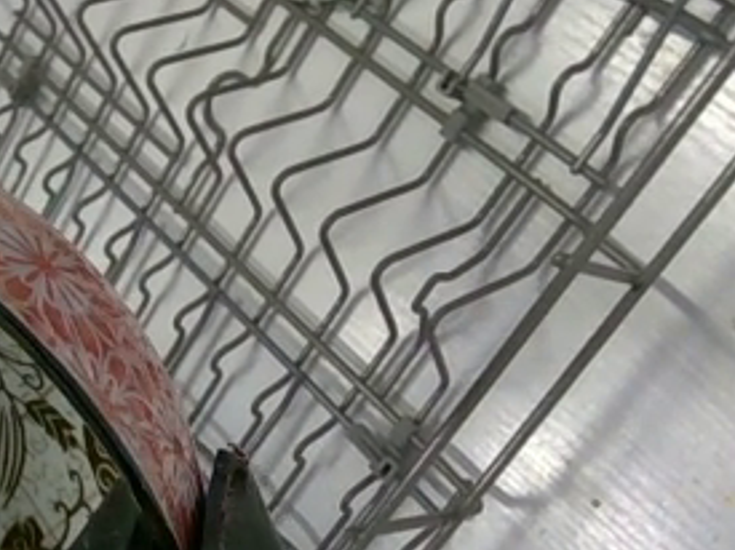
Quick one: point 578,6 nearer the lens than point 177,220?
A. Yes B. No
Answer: A
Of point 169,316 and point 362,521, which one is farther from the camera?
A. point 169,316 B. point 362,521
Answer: A
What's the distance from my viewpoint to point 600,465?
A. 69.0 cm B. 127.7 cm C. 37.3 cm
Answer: C
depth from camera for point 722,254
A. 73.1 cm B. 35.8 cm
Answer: B
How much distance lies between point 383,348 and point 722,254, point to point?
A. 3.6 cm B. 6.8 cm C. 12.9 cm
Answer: C
